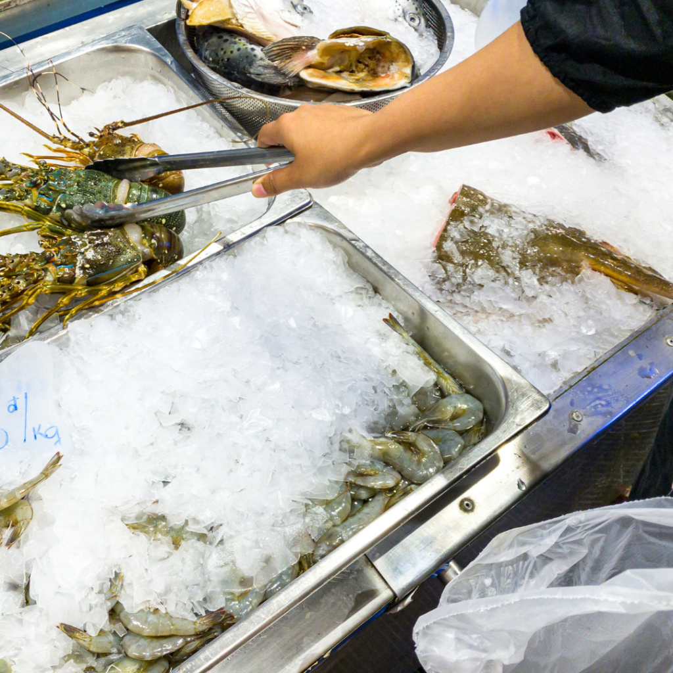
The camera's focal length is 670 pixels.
Compare the raw shrimp seen at (168,622) with the metal tongs: which one is closer to the camera?
=> the raw shrimp
How far would I have to move to get from the metal tongs seen at (176,200) to the spot at (282,233) in a straight line? Answer in inches. A rough figure will do. Write numbers in words.
=> six inches
depth of the spot at (342,502)
Answer in inches. A rough figure will do. Write numbers in words.
=> twenty-six inches
Figure out whether the spot at (587,23) or the spot at (282,233) is nearer the camera.
=> the spot at (587,23)
Along the viewing direction, how far away is the spot at (256,553)? Answer in inches. A rough figure will do. Write numbers in words.
=> twenty-four inches
Measure the straight-line distance from the raw shrimp seen at (168,622) to the spot at (587,23). Answer in inches. A rough figure will do. Write numbers in words.
=> twenty-four inches
What is the Euclidean distance between the spot at (342,502) and the spot at (256,553)? Answer in inches. A rough figure will do. Write numbers in words.
=> four inches
